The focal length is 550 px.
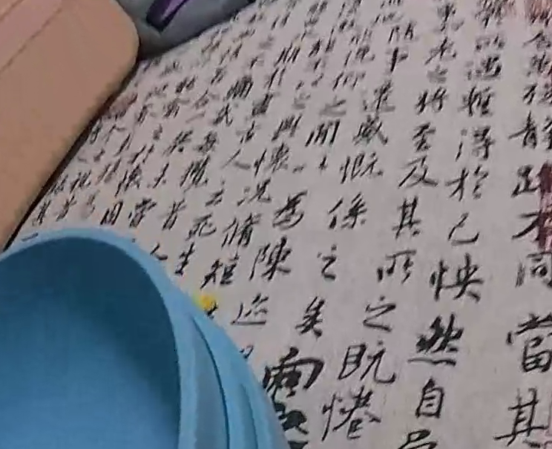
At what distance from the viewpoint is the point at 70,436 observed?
166mm

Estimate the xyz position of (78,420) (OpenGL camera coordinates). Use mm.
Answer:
(-67, -63, -168)

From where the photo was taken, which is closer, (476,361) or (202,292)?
(476,361)

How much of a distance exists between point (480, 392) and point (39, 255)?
153 mm

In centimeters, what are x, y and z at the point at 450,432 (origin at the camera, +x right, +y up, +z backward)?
(6.1, -6.9, -17.4)

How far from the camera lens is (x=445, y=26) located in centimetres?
34.2

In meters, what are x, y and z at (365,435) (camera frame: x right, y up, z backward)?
(0.033, -0.075, -0.187)

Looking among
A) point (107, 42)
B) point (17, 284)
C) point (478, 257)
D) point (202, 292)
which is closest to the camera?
point (17, 284)

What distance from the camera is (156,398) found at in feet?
0.53

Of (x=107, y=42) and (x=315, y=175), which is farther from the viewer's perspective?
(x=107, y=42)

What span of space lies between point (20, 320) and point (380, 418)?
131 millimetres

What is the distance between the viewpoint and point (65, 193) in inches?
17.07

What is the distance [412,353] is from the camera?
7.93 inches

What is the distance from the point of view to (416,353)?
20.0cm

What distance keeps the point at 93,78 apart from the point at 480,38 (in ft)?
1.07

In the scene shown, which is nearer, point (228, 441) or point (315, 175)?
point (228, 441)

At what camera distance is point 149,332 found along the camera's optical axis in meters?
0.16

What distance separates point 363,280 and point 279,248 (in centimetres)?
5.2

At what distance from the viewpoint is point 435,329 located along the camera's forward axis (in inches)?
8.00

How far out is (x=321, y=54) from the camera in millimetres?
383

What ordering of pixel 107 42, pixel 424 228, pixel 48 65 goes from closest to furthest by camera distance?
pixel 424 228, pixel 48 65, pixel 107 42

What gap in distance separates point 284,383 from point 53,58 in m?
0.37

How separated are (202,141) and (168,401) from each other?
244 millimetres
